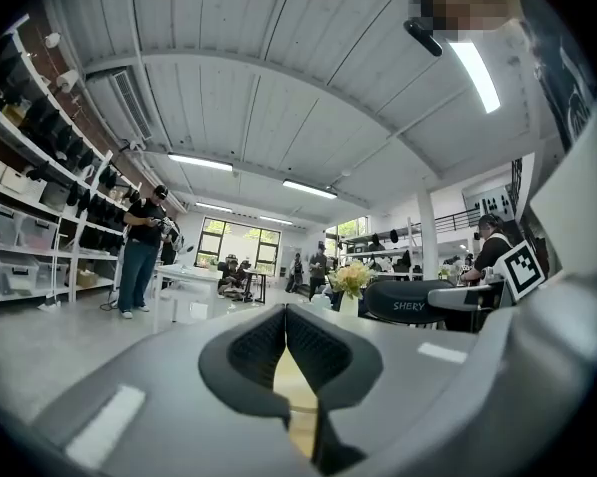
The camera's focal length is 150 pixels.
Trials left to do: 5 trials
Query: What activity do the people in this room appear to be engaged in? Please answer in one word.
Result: Working
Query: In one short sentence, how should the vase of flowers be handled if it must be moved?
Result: It should be held steadily by the vase and kept upright so that the blooms are not crushed.
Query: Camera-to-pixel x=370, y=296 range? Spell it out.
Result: Twenty-two centimetres
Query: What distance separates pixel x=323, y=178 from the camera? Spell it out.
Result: Three hundred twenty-two centimetres
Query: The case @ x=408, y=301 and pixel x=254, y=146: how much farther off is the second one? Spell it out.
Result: Two hundred nineteen centimetres
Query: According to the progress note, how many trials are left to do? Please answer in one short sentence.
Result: There are 5 trials left to do.
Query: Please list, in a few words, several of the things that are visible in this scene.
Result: Shelves, storage bins, people, flowers, ceiling lights, windows
